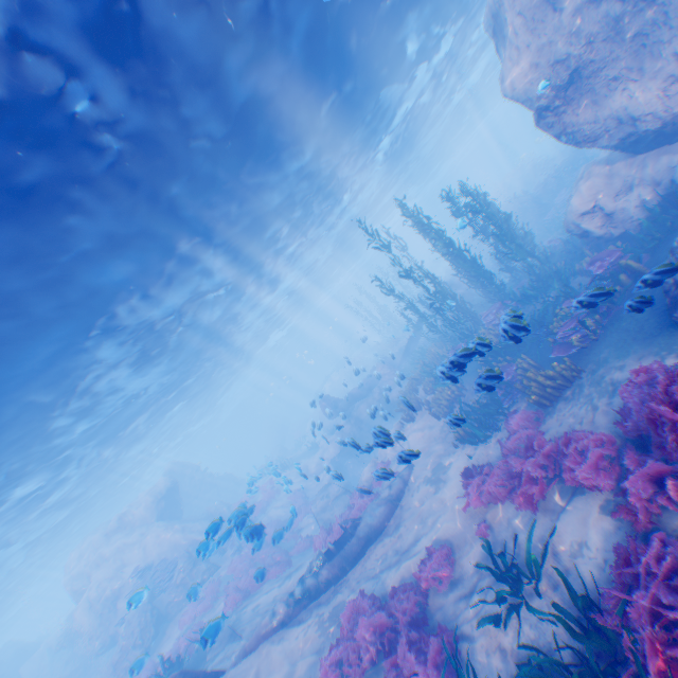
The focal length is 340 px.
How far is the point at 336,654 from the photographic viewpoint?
7.66m

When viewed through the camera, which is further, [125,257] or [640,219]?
[125,257]

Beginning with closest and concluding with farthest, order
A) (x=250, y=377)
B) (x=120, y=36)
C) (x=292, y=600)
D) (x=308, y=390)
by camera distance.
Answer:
(x=120, y=36)
(x=292, y=600)
(x=250, y=377)
(x=308, y=390)

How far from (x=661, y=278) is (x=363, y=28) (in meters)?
13.2

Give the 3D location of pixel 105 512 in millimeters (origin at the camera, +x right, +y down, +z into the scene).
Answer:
(-29522, 21890, 42844)

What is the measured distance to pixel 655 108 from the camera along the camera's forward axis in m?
8.98

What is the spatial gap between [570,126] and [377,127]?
43.1 ft

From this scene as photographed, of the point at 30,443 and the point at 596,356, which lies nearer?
the point at 596,356

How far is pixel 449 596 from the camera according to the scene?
757cm

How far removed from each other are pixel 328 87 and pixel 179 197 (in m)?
7.59

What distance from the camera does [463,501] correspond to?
951 cm

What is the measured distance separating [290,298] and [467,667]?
3402 centimetres

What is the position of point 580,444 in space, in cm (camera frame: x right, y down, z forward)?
(470, 206, 661)

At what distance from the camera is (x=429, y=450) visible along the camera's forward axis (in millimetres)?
13594

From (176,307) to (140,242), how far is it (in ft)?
20.0

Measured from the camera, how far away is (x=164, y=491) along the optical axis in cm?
2717

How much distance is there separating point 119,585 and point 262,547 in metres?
10.6

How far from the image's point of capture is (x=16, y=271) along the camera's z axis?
8.50 meters

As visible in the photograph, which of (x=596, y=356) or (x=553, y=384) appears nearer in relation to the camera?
(x=596, y=356)

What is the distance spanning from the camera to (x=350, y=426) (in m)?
27.2

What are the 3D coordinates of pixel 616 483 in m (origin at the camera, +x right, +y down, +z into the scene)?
(4.73, 2.47, 5.79)

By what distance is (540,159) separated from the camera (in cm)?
3647

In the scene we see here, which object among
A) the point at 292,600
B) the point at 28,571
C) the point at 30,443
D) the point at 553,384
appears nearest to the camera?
the point at 553,384
